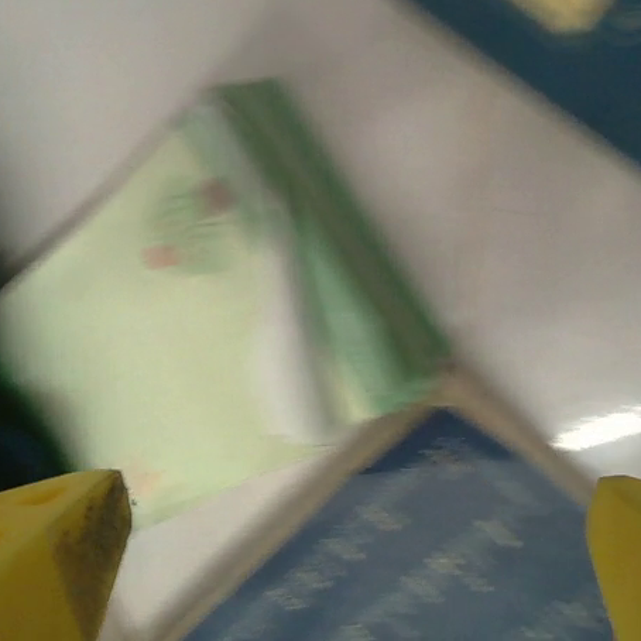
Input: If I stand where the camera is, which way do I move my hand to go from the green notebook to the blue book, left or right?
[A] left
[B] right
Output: [B]
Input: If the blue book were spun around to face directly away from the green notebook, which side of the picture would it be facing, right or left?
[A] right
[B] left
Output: [A]
